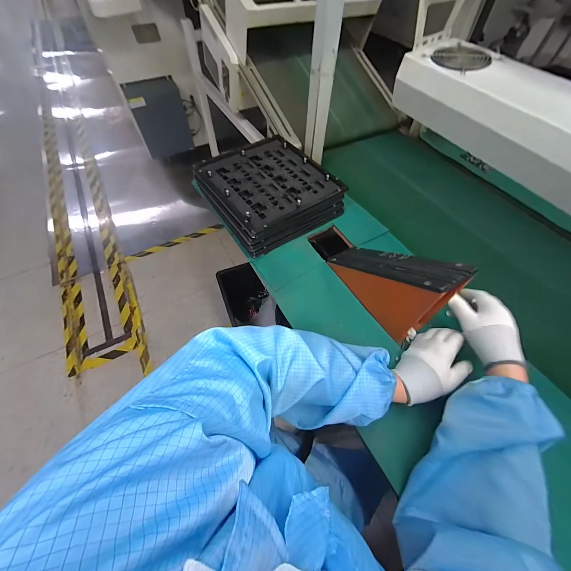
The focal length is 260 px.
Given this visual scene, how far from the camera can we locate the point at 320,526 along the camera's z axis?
214mm

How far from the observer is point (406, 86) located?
1.872ft

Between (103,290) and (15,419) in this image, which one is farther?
(103,290)

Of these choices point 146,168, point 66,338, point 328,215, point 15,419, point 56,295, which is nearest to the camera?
point 328,215

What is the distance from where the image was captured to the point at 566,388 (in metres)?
0.667

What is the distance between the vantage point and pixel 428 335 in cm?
44.0

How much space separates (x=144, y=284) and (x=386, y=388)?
53.86 inches

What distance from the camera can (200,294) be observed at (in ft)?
4.475

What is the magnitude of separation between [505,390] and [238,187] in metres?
0.621

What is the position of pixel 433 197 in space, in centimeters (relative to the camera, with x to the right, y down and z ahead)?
(48.3, -28.8, 83.5)

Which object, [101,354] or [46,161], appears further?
[46,161]

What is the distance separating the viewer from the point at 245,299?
3.794ft

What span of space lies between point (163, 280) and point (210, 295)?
27.8cm

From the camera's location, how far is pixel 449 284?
338mm

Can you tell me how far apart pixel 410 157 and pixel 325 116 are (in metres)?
0.382

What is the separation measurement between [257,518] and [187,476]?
46 millimetres

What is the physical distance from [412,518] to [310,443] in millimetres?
238

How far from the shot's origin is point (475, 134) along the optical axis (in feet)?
1.656

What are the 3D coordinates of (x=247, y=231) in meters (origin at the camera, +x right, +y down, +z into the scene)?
(-0.081, -0.115, 0.543)

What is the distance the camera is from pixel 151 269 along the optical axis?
1432mm

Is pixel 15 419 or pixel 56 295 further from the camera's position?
pixel 56 295

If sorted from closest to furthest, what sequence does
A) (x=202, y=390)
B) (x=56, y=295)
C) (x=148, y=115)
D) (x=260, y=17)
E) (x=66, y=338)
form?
(x=202, y=390) → (x=260, y=17) → (x=66, y=338) → (x=56, y=295) → (x=148, y=115)

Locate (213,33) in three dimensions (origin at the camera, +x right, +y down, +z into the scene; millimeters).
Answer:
(-238, -834, 849)
